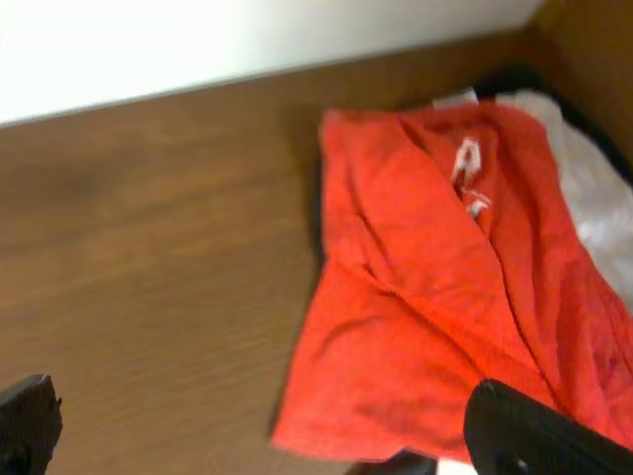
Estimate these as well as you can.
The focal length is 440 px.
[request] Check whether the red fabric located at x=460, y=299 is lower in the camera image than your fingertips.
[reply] no
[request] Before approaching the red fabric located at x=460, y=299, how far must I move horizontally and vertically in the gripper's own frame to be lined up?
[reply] right: 5.1 inches, then down: 3.3 inches
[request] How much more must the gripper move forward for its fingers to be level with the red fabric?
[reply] about 6.9 inches
